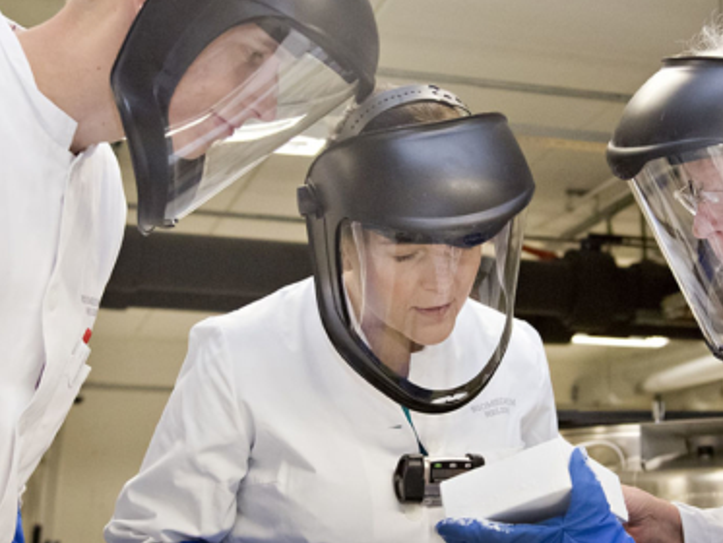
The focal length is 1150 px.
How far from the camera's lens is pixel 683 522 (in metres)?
1.70

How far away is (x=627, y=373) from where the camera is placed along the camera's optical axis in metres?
10.2

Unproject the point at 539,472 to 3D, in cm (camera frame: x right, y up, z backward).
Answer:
(17, -20, -110)

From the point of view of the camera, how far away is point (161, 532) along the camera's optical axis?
1.49m

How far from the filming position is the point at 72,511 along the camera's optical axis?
35.2 feet

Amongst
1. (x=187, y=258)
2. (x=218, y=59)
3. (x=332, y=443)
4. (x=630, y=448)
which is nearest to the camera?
(x=218, y=59)

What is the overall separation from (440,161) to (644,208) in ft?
1.10

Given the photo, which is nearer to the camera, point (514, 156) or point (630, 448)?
point (514, 156)

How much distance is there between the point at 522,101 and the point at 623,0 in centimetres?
105

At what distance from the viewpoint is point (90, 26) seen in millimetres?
1389

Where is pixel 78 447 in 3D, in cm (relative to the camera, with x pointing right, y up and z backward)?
(-262, -164, -1087)

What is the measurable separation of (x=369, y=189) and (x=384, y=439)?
1.28ft

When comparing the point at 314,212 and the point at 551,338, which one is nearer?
the point at 314,212

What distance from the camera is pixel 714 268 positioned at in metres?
1.45

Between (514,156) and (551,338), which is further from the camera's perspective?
(551,338)

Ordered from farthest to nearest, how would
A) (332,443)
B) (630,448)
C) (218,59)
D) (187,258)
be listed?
(187,258) > (630,448) > (332,443) > (218,59)

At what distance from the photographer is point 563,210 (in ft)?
22.0

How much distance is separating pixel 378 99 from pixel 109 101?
0.33 meters

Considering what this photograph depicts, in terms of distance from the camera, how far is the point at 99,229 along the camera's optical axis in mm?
1648

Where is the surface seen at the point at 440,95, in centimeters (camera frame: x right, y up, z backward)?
(11, 23, -152)

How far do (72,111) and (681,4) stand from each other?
318 centimetres

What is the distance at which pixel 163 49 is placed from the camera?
4.22 ft

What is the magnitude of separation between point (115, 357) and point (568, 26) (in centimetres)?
746
